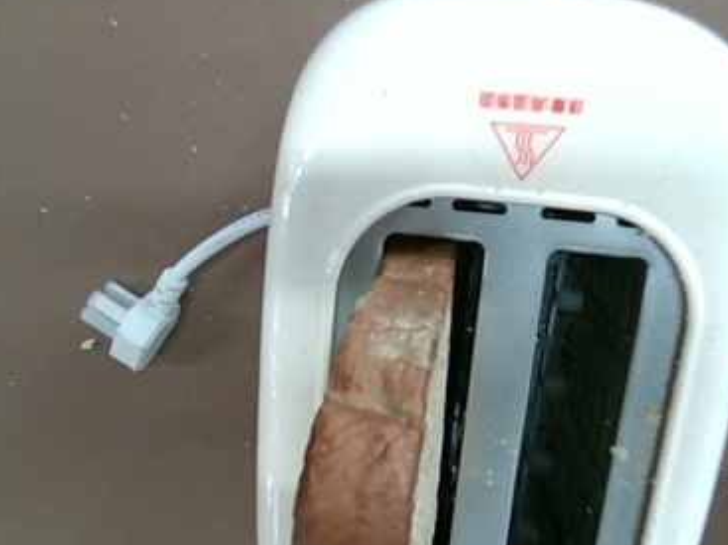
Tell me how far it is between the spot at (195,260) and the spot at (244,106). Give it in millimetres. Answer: ~72mm
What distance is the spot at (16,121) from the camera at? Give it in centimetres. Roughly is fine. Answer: ~36cm
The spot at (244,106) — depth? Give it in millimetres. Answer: ~349mm
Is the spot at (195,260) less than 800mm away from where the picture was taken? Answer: Yes
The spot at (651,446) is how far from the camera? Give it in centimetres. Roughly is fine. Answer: ~20cm
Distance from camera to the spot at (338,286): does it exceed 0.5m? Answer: No
